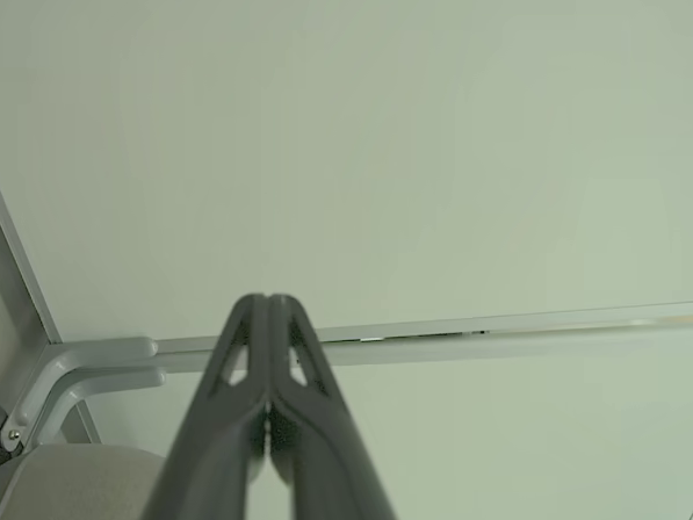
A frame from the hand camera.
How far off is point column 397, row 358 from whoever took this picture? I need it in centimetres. 93.6 cm.
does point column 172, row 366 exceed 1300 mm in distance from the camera No.
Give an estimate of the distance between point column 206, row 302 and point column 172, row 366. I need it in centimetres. Approximately 14.8 cm.
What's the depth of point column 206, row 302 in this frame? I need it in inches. Approximately 33.5 in.
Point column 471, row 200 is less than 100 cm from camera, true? Yes.
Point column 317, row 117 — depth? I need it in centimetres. Close to 71.6 cm.
